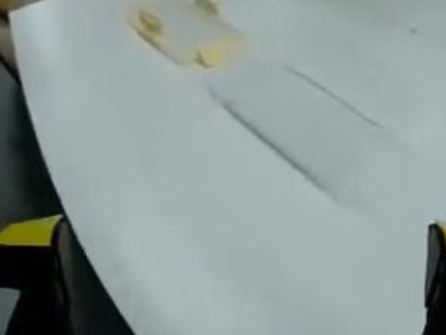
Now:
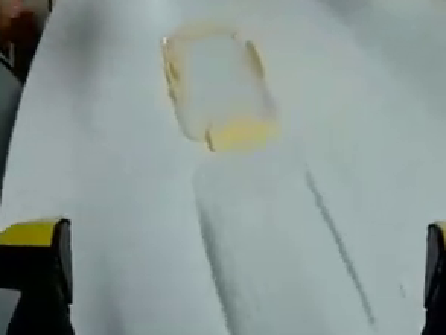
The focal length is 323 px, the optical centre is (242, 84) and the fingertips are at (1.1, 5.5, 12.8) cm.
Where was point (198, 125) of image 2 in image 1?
[188, 54]
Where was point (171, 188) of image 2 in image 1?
[191, 96]
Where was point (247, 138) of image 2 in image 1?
[231, 53]
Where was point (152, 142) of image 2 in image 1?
[159, 73]
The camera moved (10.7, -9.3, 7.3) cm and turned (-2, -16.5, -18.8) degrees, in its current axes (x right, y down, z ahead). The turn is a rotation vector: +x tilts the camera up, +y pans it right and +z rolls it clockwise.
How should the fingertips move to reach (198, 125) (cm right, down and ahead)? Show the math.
Match in image 1: (188, 54)
Lens distortion: small
Corrected for the turn = (188, 54) rotated by (2, 16.5, 18.8) degrees = (295, 42)
Parallax in x = 295 - 198 = 97 px
Pixels from centre = 295 - 242 = 53 px
Depth = (focal length * move right - pixels from centre * move ahead) / parallax = (323 * 10.7 - 53 * 7.3) / 97 = (3456.1 - 386.9) / 97 = 3069.2 / 97 = 31.6 cm
Right of the camera = (x - centre x) * depth / focal length = (198 - 242) * 31.6 / 323 = -4.3 cm
Down from the camera = (y - centre y) * depth / focal length = (125 - 84) * 31.6 / 323 = 4.0 cm
Offset = (right, down, depth) - fingertips = (-4.3, 4.0, 31.6) - (1.1, 5.5, 12.8) = (-5.4, -1.5, 18.8) cm
Would the fingertips close on that exact spot? no
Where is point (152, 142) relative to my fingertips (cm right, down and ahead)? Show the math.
Match in image 1: (159, 73)
Lens distortion: small
Corrected for the turn = (159, 73) rotated by (2, 16.5, 18.8) degrees = (262, 52)
Parallax in x = 262 - 152 = 110 px
Pixels from centre = 262 - 242 = 20 px
Depth = (focal length * move right - pixels from centre * move ahead) / parallax = (323 * 10.7 - 20 * 7.3) / 110 = (3456.1 - 146) / 110 = 3310.1 / 110 = 30.1 cm
Right of the camera ≈ -8.7 cm
Down from the camera ≈ 5.6 cm
Offset = (right, down, depth) - fingertips = (-8.7, 5.6, 30.1) - (1.1, 5.5, 12.8) = (-9.8, 0.1, 17.3) cm
Would the fingertips close on that exact spot? no
